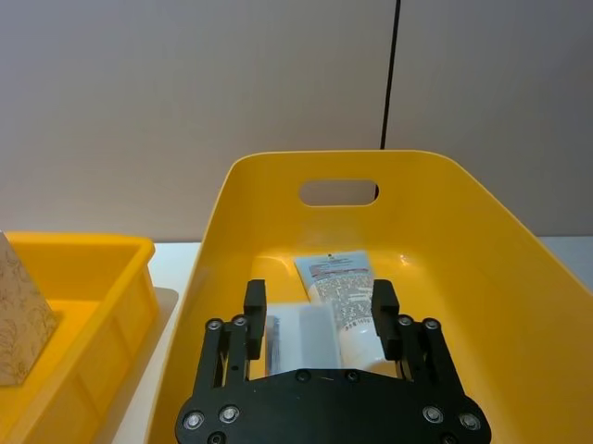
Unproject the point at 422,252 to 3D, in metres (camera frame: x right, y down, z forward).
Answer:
(0.127, 0.031, 0.374)

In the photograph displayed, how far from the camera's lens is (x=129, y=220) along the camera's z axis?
0.41 m

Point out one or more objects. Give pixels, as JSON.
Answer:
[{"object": "small white carton", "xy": [306, 338]}]

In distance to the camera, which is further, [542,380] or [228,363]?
[542,380]

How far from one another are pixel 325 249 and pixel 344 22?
0.717 ft

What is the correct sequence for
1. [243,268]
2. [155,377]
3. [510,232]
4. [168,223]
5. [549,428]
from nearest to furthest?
[549,428]
[510,232]
[155,377]
[243,268]
[168,223]

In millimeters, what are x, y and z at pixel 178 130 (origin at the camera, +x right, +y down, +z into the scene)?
(-118, -90, 357)

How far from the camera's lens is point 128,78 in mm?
329

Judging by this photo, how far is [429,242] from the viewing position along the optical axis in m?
0.36

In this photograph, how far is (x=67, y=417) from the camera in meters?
0.21

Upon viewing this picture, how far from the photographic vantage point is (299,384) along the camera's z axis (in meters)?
0.12

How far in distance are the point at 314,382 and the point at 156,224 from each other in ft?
1.14

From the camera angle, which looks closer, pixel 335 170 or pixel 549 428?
pixel 549 428

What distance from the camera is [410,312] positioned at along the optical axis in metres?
0.33

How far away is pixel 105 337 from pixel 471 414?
22.4cm

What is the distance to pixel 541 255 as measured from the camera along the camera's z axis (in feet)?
0.72

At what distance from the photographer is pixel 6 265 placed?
0.26 metres

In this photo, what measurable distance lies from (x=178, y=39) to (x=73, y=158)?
16.8 cm
